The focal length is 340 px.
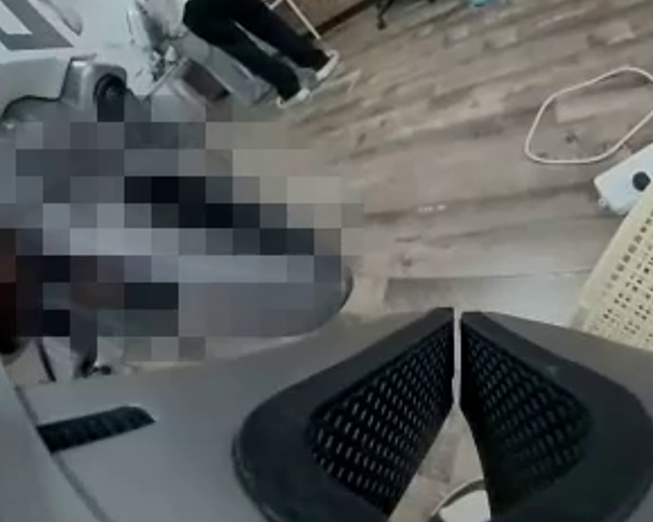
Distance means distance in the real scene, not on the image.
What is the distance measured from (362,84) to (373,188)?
0.80 metres

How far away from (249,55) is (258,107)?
0.86 metres

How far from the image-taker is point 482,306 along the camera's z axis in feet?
2.05

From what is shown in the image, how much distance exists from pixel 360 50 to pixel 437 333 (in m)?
2.19

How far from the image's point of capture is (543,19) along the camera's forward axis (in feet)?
2.72

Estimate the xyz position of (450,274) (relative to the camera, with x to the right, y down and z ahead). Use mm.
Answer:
(257, 37, 712)

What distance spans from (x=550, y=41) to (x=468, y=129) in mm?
439

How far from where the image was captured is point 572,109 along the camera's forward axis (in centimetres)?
62.0

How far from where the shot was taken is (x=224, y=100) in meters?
3.93

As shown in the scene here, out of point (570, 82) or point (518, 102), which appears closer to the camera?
point (570, 82)

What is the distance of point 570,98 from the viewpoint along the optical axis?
63.6 centimetres

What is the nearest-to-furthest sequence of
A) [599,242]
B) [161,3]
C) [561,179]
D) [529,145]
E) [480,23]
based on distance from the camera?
[599,242] < [561,179] < [529,145] < [480,23] < [161,3]

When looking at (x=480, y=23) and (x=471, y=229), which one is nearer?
(x=471, y=229)

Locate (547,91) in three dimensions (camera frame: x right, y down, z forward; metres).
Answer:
(0.576, -0.435, 0.697)

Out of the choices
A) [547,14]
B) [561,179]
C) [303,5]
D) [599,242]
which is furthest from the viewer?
[303,5]

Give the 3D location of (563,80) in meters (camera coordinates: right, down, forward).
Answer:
(0.622, -0.467, 0.672)

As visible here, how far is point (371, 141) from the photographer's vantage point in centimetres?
120.5

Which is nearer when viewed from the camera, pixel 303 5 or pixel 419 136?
pixel 419 136

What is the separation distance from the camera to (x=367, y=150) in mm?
1195

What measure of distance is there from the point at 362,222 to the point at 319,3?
2637mm

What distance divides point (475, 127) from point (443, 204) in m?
0.27

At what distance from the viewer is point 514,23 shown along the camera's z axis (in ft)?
3.08

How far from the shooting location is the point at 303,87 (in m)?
2.00
